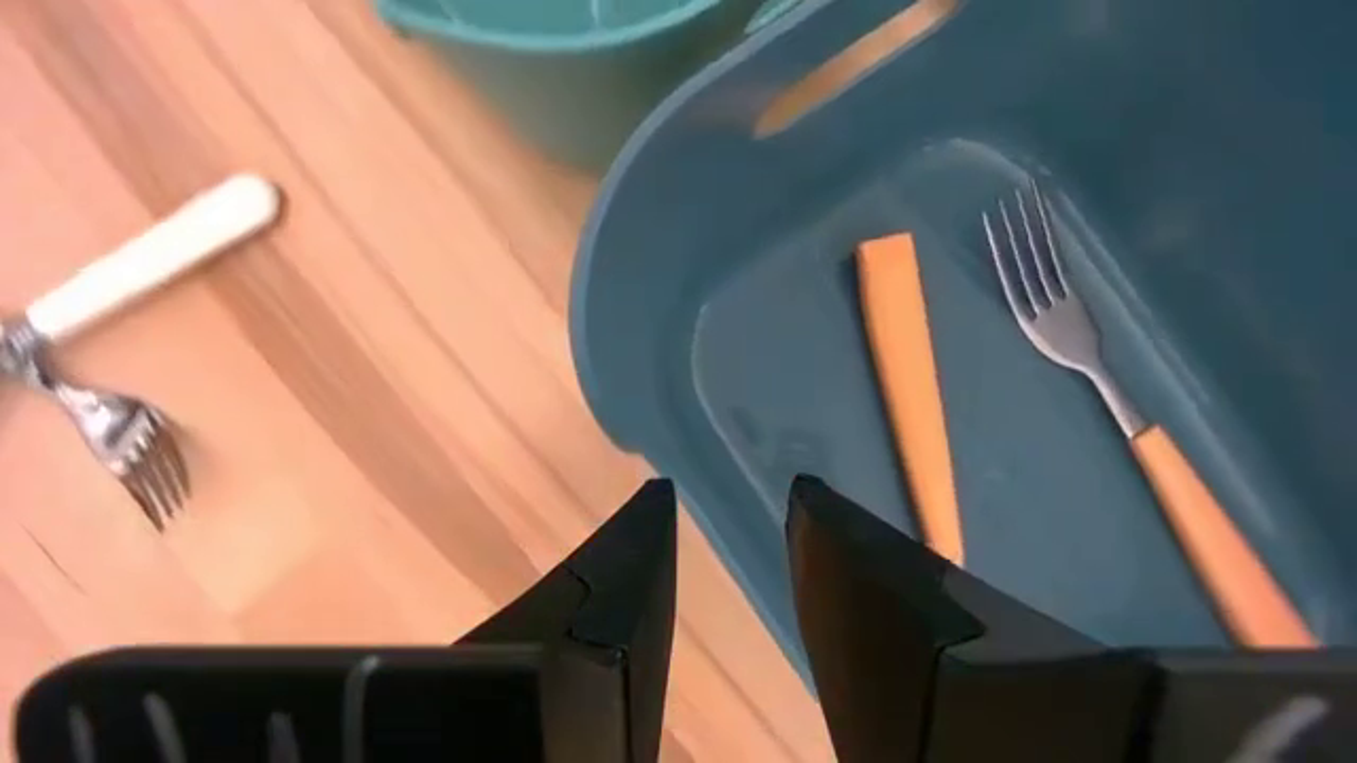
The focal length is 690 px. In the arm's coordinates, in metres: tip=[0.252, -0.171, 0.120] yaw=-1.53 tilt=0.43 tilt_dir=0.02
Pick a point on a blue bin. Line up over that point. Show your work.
Blue bin: pixel (1171, 104)
Spot straight below the gripper: (705, 472)
Gap right in the picture ≈ 0.126 m
Gap up in the picture ≈ 0.100 m
Picture right, in the arm's axes = (cos(yaw), sin(yaw)) = (cos(-1.53), sin(-1.53)) = (0.041, -0.999)
Picture up, in the arm's axes = (-sin(yaw), cos(yaw)) = (0.999, 0.041)
Move = gap right · picture right + gap up · picture up = 0.126 · (0.041, -0.999) + 0.100 · (0.999, 0.041) = (0.105, -0.122) m
Target = tip + move = (0.252, -0.171) + (0.105, -0.122) = (0.357, -0.293) m
Distance to move = √(0.105² + (-0.122)²) = 0.161 m
Already lined up (within 0.02 m)? 0.161 ≥ 0.02, so no
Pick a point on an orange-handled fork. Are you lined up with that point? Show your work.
Orange-handled fork: pixel (1256, 607)
Spot straight below the gripper: (705, 472)
Gap right in the picture ≈ 0.184 m
Gap up in the picture ≈ -0.047 m
Picture right, in the arm's axes = (cos(yaw), sin(yaw)) = (cos(-1.53), sin(-1.53)) = (0.041, -0.999)
Picture up, in the arm's axes = (-sin(yaw), cos(yaw)) = (0.999, 0.041)
Move = gap right · picture right + gap up · picture up = 0.184 · (0.041, -0.999) + (-0.047) · (0.999, 0.041) = (-0.039, -0.186) m
Target = tip + move = (0.252, -0.171) + (-0.039, -0.186) = (0.213, -0.357) m
Distance to move = √((-0.039)² + (-0.186)²) = 0.190 m
Lined up (within 0.02 m)? 0.190 ≥ 0.02, so no
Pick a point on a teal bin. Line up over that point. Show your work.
Teal bin: pixel (573, 62)
Spot straight below the gripper: (705, 472)
Gap right in the picture ≈ -0.029 m
Gap up in the picture ≈ 0.078 m
Picture right, in the arm's axes = (cos(yaw), sin(yaw)) = (cos(-1.53), sin(-1.53)) = (0.041, -0.999)
Picture up, in the arm's axes = (-sin(yaw), cos(yaw)) = (0.999, 0.041)
Move = gap right · picture right + gap up · picture up = -0.029 · (0.041, -0.999) + 0.078 · (0.999, 0.041) = (0.077, 0.032) m
Target = tip + move = (0.252, -0.171) + (0.077, 0.032) = (0.329, -0.139) m
Distance to move = √(0.077² + 0.032²) = 0.083 m
Already lined up (within 0.02 m)? 0.083 ≥ 0.02, so no
